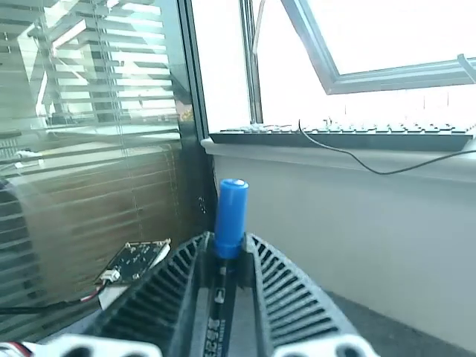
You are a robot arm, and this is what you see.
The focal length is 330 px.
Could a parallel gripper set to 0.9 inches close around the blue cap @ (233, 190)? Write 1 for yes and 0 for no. 1
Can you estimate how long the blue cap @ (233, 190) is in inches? Approximately 1.2 inches.
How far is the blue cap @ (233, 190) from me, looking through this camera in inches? It's 4.8 inches away.
